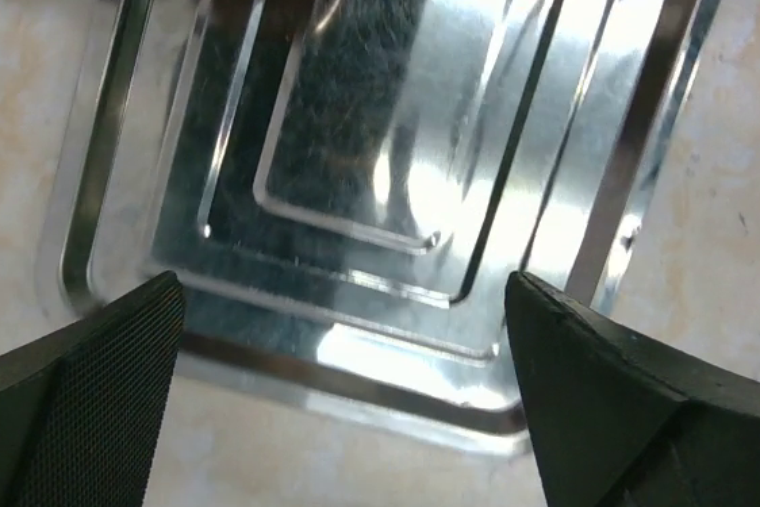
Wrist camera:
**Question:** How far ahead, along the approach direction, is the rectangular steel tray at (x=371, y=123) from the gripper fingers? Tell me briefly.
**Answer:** Around 12.2 centimeters to go.

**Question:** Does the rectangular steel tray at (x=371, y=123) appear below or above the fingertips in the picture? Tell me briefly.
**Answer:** In the picture, the rectangular steel tray at (x=371, y=123) is above the fingertips.

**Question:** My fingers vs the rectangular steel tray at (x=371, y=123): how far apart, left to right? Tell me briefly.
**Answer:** I'd say 1.2 centimeters right.

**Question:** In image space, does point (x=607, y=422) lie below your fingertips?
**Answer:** Yes.

